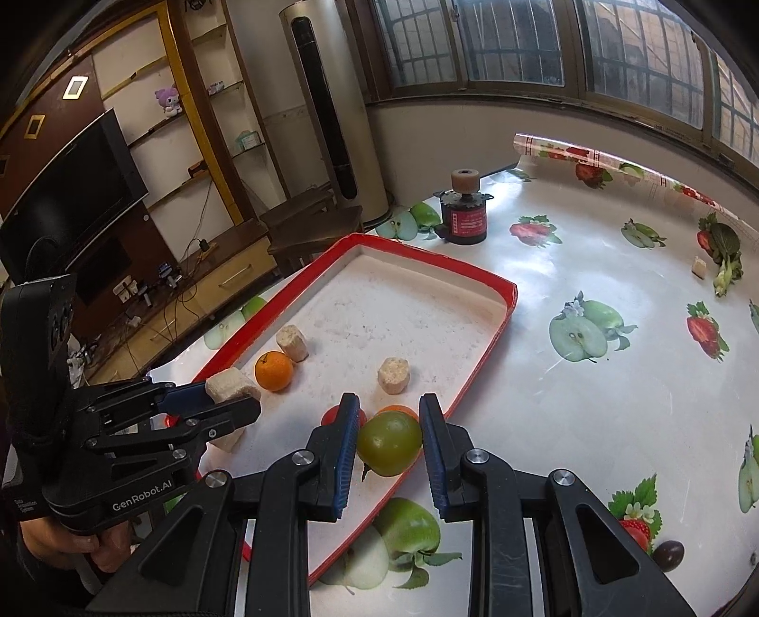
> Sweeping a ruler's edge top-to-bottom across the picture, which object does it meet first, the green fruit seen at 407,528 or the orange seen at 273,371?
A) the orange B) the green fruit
A
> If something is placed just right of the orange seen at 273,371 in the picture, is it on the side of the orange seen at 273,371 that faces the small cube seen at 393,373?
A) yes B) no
A
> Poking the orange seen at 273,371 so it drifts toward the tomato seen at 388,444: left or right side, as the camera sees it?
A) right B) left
B
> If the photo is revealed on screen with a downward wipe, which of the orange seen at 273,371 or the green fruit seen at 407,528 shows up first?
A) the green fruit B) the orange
B
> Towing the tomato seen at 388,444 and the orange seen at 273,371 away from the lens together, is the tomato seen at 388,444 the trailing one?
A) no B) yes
B
